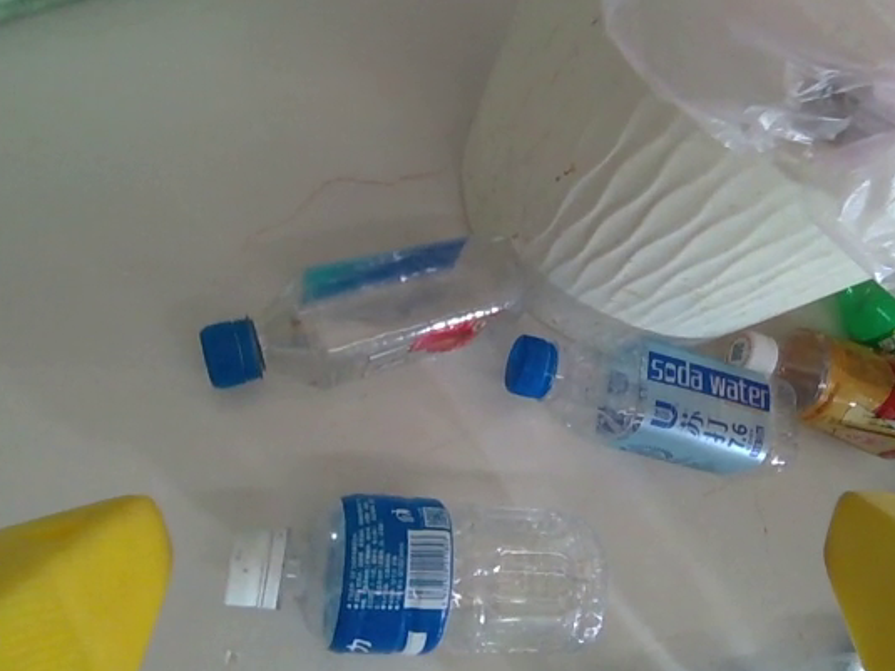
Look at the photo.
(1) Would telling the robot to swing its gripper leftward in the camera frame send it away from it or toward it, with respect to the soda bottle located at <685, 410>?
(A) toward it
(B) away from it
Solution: (B)
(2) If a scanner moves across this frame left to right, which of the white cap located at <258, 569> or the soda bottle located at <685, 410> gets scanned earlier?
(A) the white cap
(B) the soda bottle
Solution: (A)
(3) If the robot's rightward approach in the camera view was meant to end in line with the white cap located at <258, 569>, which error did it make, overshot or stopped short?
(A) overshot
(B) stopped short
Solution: (A)
